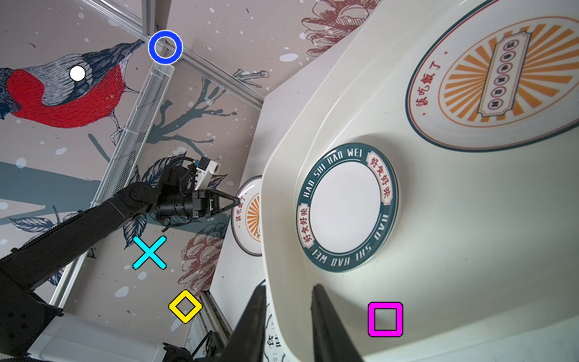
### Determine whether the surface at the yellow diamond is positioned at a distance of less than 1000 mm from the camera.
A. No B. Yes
B

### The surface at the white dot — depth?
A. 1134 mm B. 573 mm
B

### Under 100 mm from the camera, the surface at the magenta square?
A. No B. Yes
A

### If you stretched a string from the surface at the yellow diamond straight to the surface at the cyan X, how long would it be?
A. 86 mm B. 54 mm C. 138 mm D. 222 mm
D

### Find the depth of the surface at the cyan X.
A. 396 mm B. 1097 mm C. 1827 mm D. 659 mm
D

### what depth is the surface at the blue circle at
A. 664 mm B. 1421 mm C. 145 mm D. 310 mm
A

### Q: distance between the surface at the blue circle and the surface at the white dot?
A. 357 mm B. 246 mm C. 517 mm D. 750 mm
B

